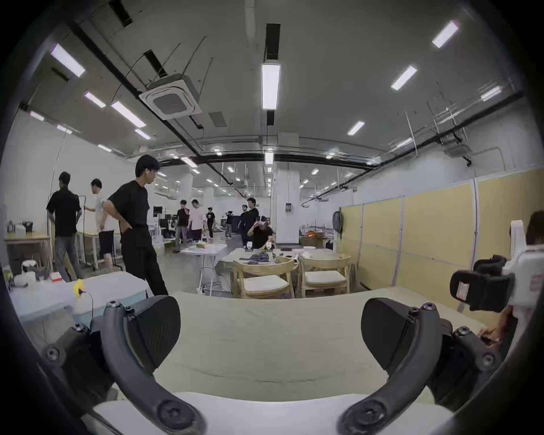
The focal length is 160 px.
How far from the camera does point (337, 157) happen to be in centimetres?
687.3

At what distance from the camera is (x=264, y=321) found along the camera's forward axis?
2.697 feet

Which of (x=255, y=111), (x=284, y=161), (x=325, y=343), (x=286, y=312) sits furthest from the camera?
(x=284, y=161)

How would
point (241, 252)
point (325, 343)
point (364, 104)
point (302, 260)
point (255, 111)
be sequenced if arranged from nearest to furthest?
point (325, 343), point (302, 260), point (241, 252), point (364, 104), point (255, 111)

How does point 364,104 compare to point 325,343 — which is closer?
point 325,343

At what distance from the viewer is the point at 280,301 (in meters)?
1.090

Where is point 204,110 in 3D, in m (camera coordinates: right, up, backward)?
(-2.666, 4.293, -5.081)

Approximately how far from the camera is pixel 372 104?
4.059m

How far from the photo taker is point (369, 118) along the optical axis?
16.064ft

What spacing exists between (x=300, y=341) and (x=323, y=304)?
0.444 meters

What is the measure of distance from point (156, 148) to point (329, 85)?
8.110 meters

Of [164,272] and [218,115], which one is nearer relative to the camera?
[164,272]

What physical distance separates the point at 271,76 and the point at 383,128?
241.41 inches

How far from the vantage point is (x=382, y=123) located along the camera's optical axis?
16.109 feet

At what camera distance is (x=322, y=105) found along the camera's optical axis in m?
4.748

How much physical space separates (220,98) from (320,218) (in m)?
6.851

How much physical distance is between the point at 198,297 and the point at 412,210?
7.357 feet

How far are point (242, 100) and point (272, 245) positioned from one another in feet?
16.748

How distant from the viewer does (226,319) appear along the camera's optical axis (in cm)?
81.8

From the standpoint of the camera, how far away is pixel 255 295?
4.414ft

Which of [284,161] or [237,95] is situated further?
[284,161]

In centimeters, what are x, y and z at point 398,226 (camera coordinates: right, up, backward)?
(154.0, -10.1, -157.3)

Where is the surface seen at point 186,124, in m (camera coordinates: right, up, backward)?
(-3.886, 4.276, -5.882)
